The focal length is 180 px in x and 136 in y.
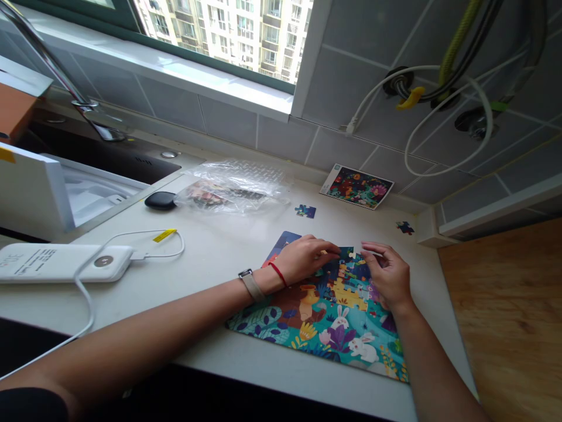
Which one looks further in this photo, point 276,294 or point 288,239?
point 288,239

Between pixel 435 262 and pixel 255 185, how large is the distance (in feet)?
1.72

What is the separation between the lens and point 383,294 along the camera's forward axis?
300 millimetres

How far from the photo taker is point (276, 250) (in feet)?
1.29

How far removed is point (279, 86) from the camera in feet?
1.50

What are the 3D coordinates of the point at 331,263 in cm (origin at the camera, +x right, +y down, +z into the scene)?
(11.0, 14.8, 38.2)

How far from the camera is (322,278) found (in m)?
0.36

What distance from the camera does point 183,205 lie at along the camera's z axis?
1.479 feet

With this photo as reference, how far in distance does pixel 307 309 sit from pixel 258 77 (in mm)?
698

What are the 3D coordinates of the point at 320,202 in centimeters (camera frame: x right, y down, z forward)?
(11.6, -3.1, 51.2)

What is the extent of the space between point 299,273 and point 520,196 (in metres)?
0.44

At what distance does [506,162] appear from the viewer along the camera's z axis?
303 mm

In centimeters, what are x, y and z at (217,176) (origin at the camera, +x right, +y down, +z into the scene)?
(-14.2, -10.5, 44.8)

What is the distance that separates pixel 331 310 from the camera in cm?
32.4

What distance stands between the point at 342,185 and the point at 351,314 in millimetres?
385

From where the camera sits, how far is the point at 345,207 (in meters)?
0.52

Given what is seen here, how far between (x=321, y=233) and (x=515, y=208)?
15.24 inches

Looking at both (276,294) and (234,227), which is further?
(234,227)

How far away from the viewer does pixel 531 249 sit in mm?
255

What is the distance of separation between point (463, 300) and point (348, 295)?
0.827ft
